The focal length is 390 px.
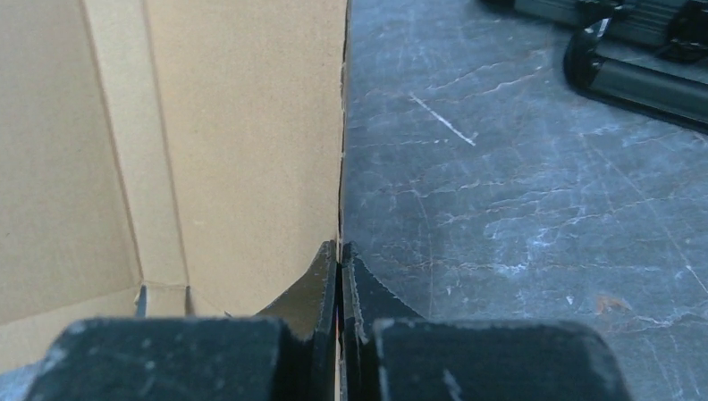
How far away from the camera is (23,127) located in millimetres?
187

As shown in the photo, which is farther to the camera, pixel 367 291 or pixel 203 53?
pixel 203 53

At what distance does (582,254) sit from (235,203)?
0.708 ft

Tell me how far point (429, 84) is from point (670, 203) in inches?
7.25

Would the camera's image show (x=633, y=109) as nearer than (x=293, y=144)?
No

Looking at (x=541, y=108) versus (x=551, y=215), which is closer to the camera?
(x=551, y=215)

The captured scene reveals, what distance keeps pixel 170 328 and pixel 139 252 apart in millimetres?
237

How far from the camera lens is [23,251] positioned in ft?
0.696

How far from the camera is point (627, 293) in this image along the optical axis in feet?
0.776

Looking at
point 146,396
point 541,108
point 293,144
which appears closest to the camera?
point 146,396

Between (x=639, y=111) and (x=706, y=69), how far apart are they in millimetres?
50

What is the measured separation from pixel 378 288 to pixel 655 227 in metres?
0.241

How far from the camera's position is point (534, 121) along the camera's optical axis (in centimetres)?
29.0

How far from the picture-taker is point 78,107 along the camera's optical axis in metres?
0.195

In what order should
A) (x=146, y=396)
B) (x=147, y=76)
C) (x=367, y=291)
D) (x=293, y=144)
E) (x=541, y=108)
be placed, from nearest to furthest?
(x=146, y=396) → (x=367, y=291) → (x=293, y=144) → (x=147, y=76) → (x=541, y=108)

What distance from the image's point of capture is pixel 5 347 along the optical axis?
23.6cm

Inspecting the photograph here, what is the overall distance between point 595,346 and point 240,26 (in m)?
0.190

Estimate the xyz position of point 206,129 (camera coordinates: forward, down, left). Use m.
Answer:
(0.198, -0.037, 0.077)

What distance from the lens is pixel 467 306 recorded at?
24.6 centimetres

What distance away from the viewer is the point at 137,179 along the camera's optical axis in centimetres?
22.0

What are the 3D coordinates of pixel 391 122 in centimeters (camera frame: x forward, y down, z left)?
(30.7, -6.1, -3.0)

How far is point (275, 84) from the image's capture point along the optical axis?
175 mm

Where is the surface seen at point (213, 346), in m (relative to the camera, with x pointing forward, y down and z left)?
(0.032, 0.012, 0.012)
